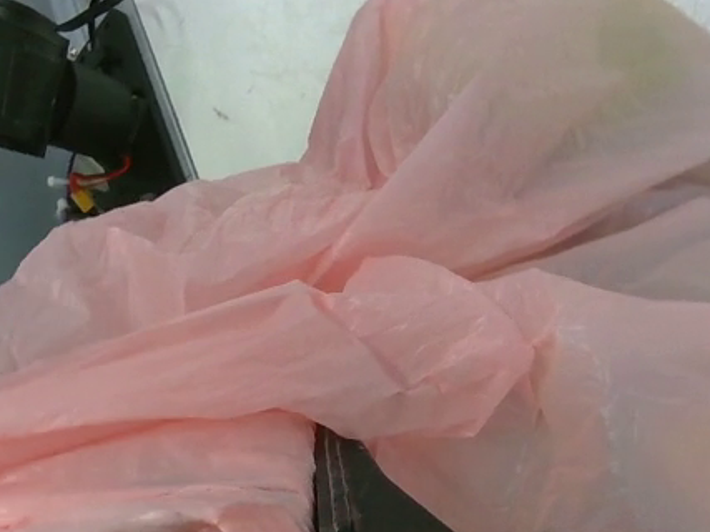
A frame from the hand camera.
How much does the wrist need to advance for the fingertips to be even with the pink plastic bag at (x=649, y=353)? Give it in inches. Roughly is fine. About 2 inches.
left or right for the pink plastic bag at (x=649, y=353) Right.
